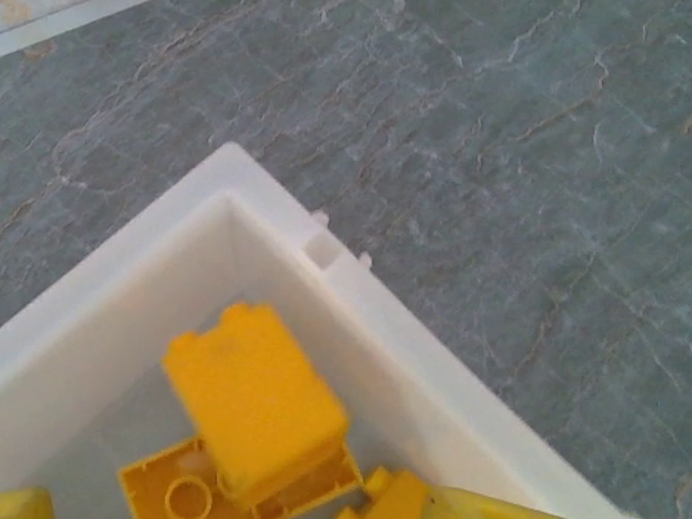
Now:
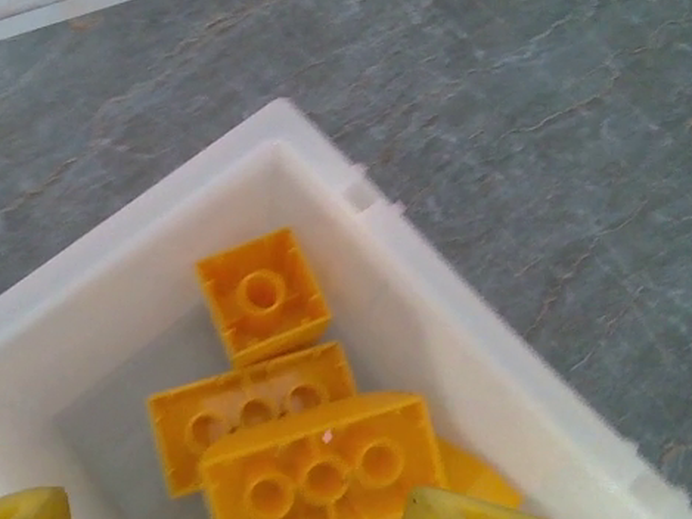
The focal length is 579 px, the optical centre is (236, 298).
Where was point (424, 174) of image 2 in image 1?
[405, 195]
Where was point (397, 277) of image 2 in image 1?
[367, 340]
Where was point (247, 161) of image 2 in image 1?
[196, 216]
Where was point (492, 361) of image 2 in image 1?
[476, 434]
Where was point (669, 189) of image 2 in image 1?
[669, 196]
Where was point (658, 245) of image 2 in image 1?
[661, 258]
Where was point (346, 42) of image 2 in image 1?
[315, 55]
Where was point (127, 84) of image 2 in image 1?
[86, 115]
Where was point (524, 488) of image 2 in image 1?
out of view
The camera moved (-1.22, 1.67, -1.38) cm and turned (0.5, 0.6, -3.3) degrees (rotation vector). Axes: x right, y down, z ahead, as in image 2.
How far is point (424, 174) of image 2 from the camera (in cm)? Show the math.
Match in image 1: (405, 195)
Lens distortion: small
Corrected for the turn = (405, 195) rotated by (-0.5, -0.6, 3.3) degrees = (404, 210)
Shift in y = 210 − 174 = 36 px
Pixels from centre = 210 − 298 = -88 px
Depth = (focal length × move down − pixels from centre × move ahead) ÷ shift = (579 × 1.67 − (-88) × (-1.38)) ÷ 36 = (966.93 − 121.44) ÷ 36 = 845.49 ÷ 36 = 23.5 cm
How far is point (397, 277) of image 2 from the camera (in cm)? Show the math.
Match in image 1: (367, 340)
Lens distortion: small
Corrected for the turn = (367, 340) rotated by (-0.5, -0.6, 3.3) degrees = (358, 352)
Shift in y = 352 − 277 = 75 px
Pixels from centre = 352 − 298 = 54 px
Depth = (focal length × move down − pixels from centre × move ahead) ÷ shift = (579 × 1.67 − 54 × (-1.38)) ÷ 75 = (966.93 − (-74.52)) ÷ 75 = 1041.45 ÷ 75 = 13.9 cm
